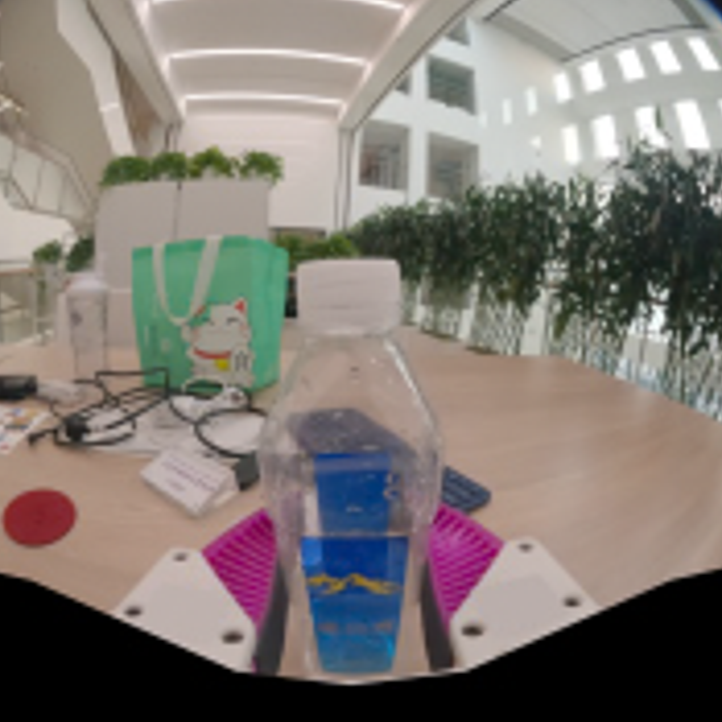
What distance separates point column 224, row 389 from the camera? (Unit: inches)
About 19 in from the camera.
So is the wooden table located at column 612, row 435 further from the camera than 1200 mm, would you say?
No.
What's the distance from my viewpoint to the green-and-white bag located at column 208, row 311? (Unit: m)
0.53 m from the camera.
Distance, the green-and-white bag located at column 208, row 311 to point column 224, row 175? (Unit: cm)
Looks like 271 cm.
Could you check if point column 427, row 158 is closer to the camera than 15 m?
Yes.
